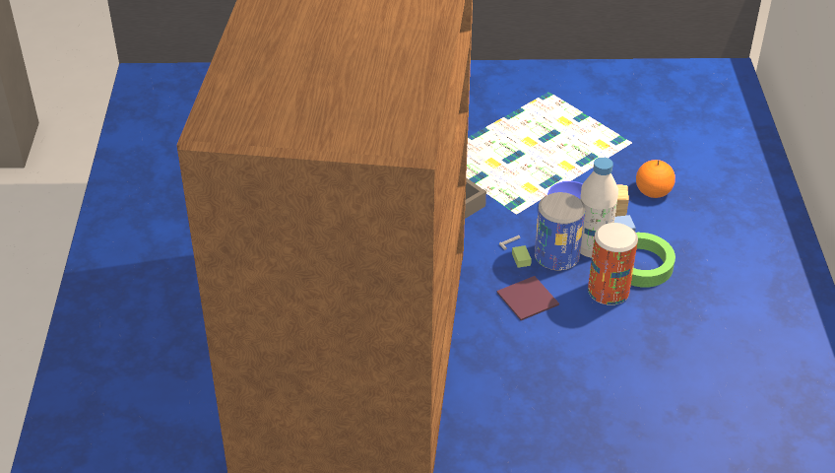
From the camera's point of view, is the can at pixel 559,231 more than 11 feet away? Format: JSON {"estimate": false}
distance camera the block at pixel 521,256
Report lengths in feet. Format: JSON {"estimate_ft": 6.9}
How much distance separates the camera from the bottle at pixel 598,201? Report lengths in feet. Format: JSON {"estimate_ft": 6.6}
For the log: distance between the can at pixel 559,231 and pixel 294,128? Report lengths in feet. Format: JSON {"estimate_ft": 2.4}
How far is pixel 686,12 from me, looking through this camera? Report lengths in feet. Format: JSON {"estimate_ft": 8.2}
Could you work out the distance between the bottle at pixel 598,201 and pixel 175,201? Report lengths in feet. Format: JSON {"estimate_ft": 2.4}
